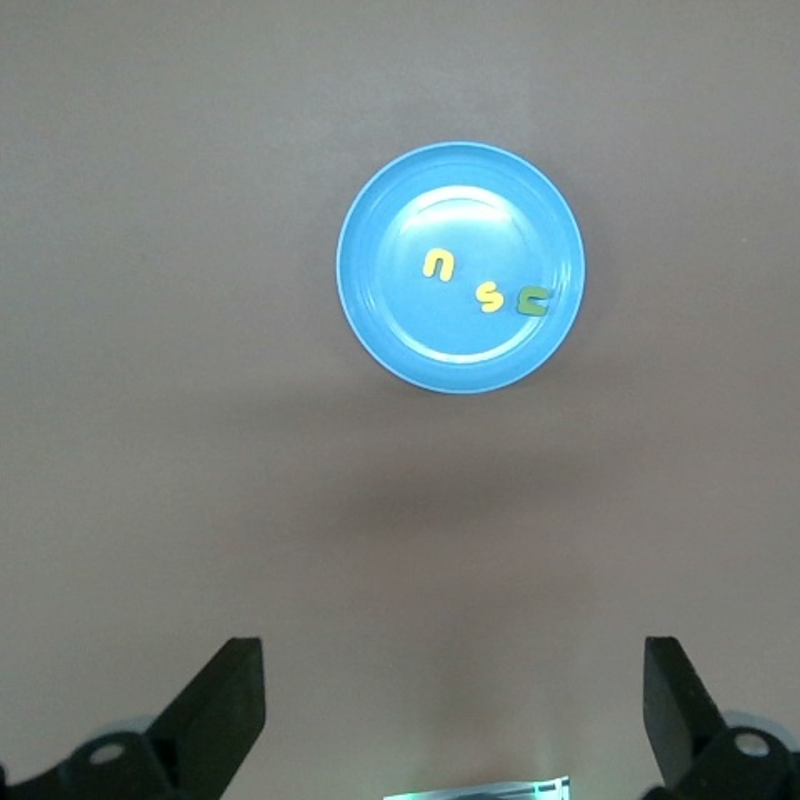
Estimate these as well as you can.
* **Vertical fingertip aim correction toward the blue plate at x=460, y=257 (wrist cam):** up
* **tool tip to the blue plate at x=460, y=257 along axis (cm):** 38
